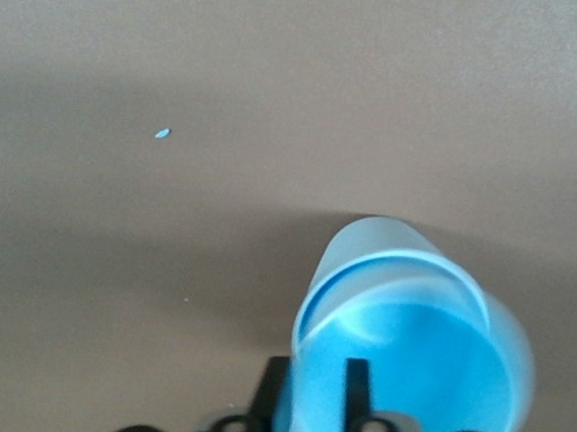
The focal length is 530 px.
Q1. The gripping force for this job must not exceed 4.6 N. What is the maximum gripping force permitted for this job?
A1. The maximum permitted gripping force is 4.6 N.

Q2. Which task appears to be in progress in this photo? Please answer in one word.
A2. Stacking

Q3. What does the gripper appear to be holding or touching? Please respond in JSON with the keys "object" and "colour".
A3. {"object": "cup", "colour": "blue"}

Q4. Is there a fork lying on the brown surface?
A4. No, there is no fork on the surface.

Q5. Is it more than 9 cm from the camera to the stacked blue cups located at (409, 353)? Reply YES or NO.
A5. YES

